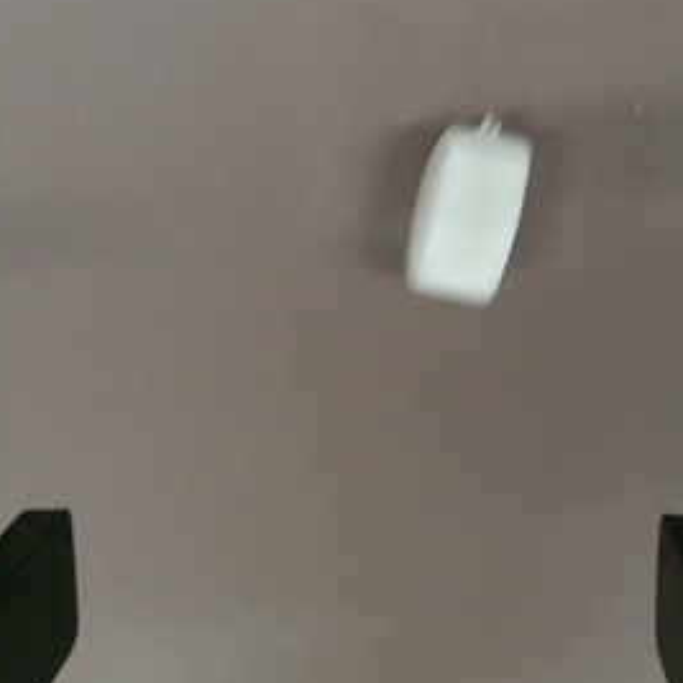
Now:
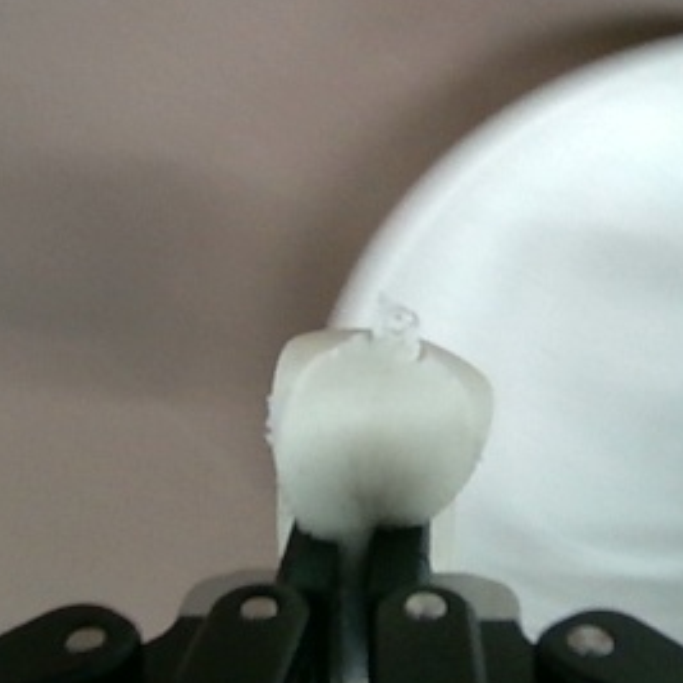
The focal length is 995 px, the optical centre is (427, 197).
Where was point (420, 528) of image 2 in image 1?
on the gripper
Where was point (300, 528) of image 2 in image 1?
on the gripper
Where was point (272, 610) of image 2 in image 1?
on the gripper
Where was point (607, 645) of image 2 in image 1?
on the gripper
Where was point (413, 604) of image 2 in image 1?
on the gripper
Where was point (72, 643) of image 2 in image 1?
on the gripper
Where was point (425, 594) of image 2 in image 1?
on the gripper
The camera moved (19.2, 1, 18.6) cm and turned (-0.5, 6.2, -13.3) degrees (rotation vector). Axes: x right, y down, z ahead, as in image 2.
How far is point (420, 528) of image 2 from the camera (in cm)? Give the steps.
In image 1: it moves with the camera, so can't triangulate
Estimated depth ≈ 14.1 cm
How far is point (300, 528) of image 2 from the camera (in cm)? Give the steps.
In image 1: it moves with the camera, so can't triangulate
Estimated depth ≈ 14.1 cm
